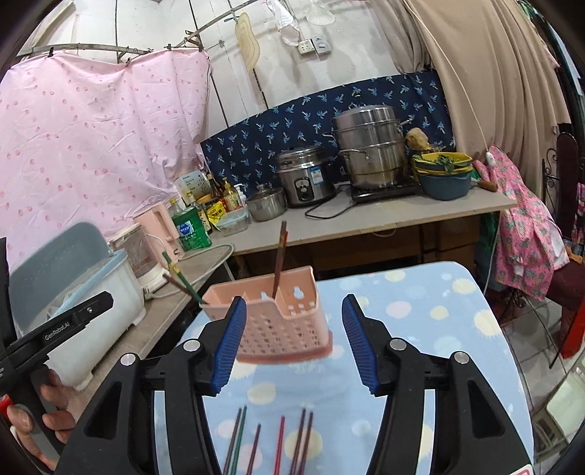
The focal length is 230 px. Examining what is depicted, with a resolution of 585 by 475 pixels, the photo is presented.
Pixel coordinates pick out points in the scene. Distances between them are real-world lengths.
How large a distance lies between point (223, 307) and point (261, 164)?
3.630ft

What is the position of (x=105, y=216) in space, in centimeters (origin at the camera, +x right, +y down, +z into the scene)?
(-72.2, -11.1, 63.8)

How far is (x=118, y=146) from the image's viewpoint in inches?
26.96

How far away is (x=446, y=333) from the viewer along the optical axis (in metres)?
0.290

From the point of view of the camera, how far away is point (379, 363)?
67 millimetres

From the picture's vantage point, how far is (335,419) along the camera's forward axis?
239mm

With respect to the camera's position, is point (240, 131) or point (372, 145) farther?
point (240, 131)

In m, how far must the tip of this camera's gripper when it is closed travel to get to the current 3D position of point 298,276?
0.223

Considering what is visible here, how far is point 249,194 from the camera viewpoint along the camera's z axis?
4.644ft

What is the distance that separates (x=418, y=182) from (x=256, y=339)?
82.8 centimetres

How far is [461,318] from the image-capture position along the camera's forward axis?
0.986 ft

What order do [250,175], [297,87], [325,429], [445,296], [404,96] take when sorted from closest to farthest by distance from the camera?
[325,429], [445,296], [404,96], [297,87], [250,175]

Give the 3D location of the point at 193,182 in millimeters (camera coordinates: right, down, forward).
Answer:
(-590, -373, 1200)

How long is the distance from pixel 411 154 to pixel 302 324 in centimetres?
90.4

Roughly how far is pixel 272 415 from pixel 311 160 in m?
0.925

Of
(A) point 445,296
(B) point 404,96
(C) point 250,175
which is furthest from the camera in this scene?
(C) point 250,175

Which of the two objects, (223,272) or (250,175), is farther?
(250,175)

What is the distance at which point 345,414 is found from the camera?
0.792 ft

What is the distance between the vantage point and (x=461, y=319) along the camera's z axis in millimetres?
298

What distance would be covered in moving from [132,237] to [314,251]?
0.656m

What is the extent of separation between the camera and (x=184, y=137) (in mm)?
1068

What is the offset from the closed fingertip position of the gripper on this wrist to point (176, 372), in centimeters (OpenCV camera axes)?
(-3.9, 0.5, -7.1)

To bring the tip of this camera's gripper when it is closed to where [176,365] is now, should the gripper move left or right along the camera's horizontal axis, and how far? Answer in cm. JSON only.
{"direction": "left", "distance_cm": 4.1}

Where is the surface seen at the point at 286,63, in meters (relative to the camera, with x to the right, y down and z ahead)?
(-0.047, -1.070, 1.008)

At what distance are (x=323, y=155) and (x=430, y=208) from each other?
1.763 feet

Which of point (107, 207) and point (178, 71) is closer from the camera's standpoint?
point (107, 207)

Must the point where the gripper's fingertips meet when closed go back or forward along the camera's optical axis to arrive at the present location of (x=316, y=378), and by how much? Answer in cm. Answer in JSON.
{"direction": "forward", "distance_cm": 18.4}
